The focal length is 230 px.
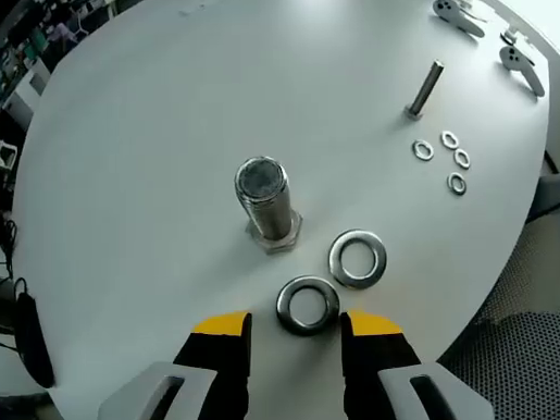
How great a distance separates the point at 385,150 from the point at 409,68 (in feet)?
0.46

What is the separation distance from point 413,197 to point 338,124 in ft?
0.26

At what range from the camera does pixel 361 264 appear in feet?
0.43

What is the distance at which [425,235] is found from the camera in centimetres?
13.2

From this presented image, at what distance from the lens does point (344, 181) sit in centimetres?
14.9

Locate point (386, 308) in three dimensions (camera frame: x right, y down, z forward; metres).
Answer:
(0.064, 0.060, 0.119)

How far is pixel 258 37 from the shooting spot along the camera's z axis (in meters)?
0.22

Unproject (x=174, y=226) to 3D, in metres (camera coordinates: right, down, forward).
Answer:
(-0.073, 0.011, 0.147)

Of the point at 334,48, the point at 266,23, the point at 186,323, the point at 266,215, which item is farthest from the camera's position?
the point at 266,23

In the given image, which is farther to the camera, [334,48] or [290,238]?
[334,48]

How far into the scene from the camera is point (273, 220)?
0.323 ft

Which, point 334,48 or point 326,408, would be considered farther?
point 334,48

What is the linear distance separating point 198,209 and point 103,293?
10.8 cm

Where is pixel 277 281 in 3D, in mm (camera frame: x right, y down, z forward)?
(-2, 42, 131)

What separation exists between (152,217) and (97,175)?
0.314 ft

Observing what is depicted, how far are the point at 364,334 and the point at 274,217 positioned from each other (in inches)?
2.39

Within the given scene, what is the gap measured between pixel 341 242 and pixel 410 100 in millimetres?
154

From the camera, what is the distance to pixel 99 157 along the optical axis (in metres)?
0.18

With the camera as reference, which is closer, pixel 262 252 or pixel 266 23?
pixel 262 252

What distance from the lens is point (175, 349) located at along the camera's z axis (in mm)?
119

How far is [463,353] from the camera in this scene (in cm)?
10.0

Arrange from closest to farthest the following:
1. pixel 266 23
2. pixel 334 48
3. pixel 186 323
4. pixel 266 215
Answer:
pixel 266 215 < pixel 186 323 < pixel 334 48 < pixel 266 23

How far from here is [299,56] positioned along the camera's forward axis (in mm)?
202
